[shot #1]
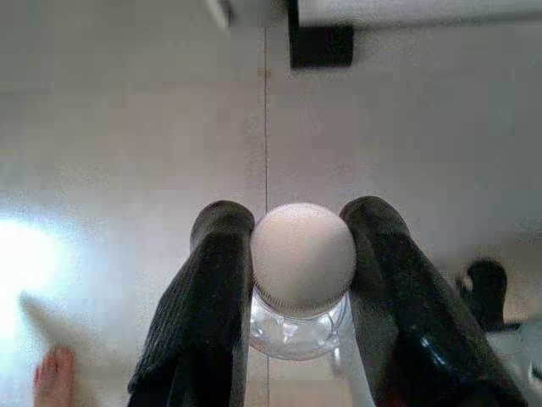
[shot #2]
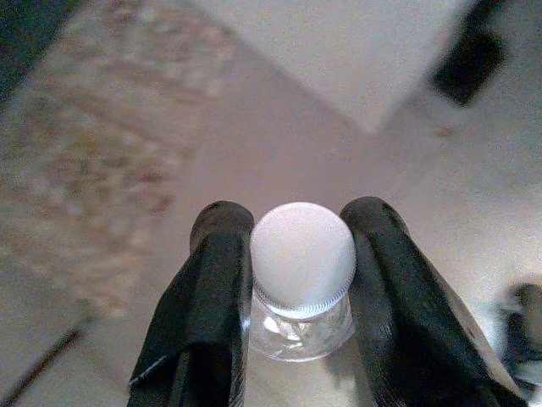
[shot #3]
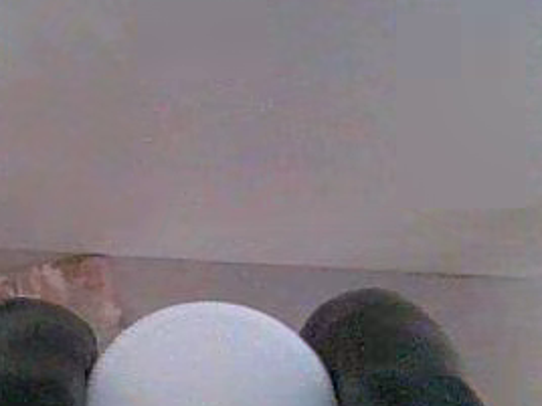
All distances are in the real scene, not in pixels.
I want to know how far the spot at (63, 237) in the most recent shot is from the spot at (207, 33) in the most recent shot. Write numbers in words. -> Three hundred eighty-two millimetres.
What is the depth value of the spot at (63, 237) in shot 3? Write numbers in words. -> Five hundred sixty-three millimetres.
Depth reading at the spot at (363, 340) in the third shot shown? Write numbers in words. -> Eighty-six millimetres.
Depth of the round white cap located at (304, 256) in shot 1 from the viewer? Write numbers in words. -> Eighty-two millimetres.
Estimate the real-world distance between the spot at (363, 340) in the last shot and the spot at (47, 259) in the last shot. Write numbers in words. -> Five hundred seventy-four millimetres.
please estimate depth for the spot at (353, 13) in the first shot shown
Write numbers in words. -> Five hundred sixty-four millimetres.
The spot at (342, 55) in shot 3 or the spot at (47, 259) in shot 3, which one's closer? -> The spot at (342, 55) in shot 3.
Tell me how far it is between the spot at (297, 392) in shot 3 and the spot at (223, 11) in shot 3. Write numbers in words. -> One hundred thirty-two millimetres.
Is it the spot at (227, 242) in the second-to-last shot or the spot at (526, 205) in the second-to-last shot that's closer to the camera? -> The spot at (227, 242) in the second-to-last shot.
